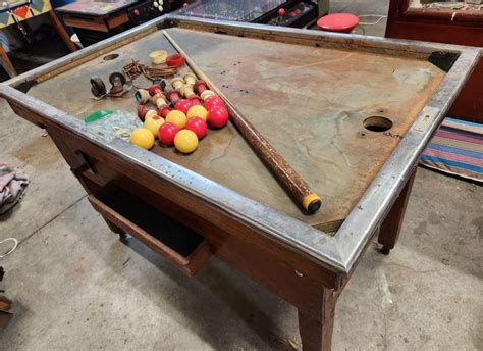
In this image, the depth of the wooden cue shaft is roughly 112 centimeters.
The wooden cue shaft measures 3 centimeters across.
